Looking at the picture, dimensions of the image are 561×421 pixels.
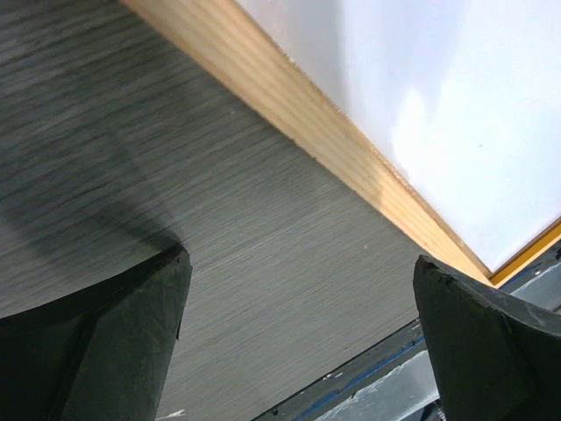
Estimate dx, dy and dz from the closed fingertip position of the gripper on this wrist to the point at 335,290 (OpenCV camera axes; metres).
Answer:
(0.027, 0.032, 0.089)

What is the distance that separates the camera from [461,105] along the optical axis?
162 mm

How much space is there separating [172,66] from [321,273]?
144 mm

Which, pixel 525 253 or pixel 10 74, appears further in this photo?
pixel 525 253

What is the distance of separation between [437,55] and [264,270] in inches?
4.76

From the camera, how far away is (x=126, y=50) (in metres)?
0.10

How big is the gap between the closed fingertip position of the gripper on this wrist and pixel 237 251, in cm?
3.2

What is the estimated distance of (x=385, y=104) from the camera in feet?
0.47

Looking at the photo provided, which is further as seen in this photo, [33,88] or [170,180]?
[170,180]

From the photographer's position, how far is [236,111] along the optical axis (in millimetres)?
121

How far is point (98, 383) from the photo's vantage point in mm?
89

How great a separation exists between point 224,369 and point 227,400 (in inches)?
2.05

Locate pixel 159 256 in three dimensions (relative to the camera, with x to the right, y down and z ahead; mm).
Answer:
(-41, 16, 132)

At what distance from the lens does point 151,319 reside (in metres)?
0.12

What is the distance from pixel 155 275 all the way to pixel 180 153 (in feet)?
0.13

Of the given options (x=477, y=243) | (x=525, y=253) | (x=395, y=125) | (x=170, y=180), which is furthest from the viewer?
(x=525, y=253)

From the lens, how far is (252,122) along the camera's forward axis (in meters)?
0.13

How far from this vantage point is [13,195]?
0.11m

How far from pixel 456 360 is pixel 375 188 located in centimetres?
7.4

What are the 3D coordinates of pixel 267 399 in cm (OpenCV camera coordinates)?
(-1.0, 15.9, 31.8)

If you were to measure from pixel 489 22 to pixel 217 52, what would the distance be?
111 mm

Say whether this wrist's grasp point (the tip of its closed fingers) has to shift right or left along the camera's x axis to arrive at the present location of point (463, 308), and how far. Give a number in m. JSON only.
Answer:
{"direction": "right", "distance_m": 0.041}

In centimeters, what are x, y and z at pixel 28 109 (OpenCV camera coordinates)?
(-6.1, -2.5, 9.6)

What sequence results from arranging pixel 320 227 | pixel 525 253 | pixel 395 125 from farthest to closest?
pixel 525 253 → pixel 320 227 → pixel 395 125

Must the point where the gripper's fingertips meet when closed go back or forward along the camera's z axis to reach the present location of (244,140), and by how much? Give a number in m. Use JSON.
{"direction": "back", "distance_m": 0.019}

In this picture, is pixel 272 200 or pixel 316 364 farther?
pixel 316 364

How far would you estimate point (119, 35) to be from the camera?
9.3 centimetres
